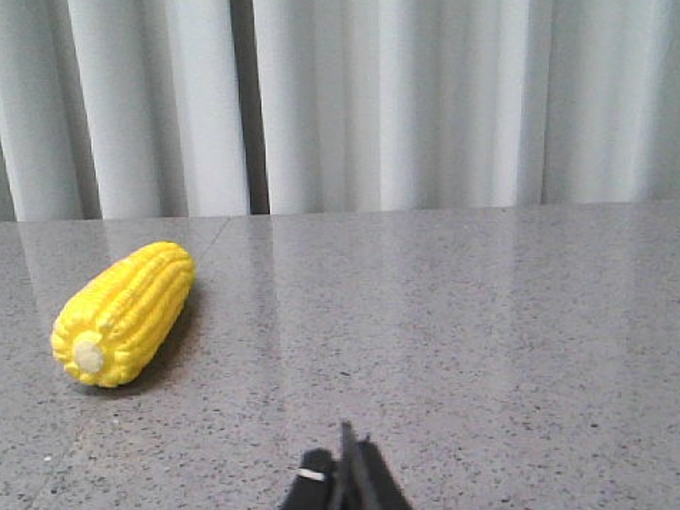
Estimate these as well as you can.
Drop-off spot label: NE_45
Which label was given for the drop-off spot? NE_45
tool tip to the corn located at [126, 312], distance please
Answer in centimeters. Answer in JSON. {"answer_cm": 26.8}
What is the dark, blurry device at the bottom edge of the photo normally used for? Gripping and picking things up
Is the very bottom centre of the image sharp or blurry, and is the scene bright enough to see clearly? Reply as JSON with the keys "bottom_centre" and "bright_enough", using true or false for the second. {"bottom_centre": "blurry", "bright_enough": true}
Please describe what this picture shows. A yellow ear of corn, possibly a toy, lies on the left of a speckled grey surface, with pale vertical folds like a curtain behind it.
